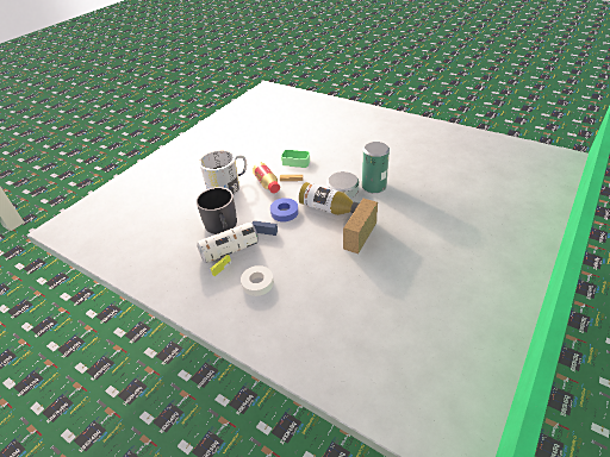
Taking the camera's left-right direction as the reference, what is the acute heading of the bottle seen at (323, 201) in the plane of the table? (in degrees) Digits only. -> 29
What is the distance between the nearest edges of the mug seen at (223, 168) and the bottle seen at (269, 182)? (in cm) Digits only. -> 1.5
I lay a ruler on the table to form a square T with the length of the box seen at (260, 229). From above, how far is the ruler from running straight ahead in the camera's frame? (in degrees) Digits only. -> 15
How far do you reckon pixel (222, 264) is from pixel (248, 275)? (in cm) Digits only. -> 7.3
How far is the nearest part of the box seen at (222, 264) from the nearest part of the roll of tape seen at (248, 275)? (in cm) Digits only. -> 5.7
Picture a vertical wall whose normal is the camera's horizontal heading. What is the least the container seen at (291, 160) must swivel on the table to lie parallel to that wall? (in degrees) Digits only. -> 15
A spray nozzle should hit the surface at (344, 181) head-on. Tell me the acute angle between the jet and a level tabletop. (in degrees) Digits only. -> 90
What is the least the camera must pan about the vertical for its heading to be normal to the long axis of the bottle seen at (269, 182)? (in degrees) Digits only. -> 63
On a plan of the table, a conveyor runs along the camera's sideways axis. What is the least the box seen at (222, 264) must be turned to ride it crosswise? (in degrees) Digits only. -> 42
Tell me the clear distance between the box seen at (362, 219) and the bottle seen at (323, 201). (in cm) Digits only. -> 1.2
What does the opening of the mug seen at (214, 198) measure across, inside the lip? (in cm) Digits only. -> 8.2
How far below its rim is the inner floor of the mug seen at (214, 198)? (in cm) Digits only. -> 7.2
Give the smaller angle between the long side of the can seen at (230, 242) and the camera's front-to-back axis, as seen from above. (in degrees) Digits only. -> 66
